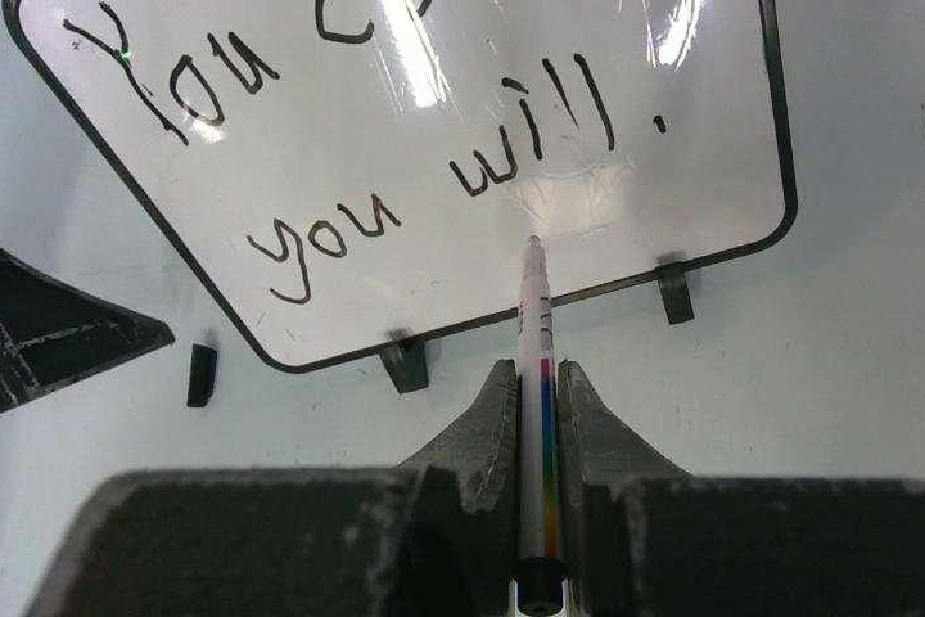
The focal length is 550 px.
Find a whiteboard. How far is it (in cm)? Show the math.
Location: (348, 142)
Endpoints: (129, 185), (793, 185)
Size in pixels = 793 - 129 = 664 px
Real size: about 31.3 cm
Depth = focal length * real size / size in pixels = 550 * 31.3 / 664 = 25.9 cm
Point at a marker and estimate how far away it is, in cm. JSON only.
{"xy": [541, 571], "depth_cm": 8.7}
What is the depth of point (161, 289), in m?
0.40
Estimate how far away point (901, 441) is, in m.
0.25
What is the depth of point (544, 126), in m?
0.24
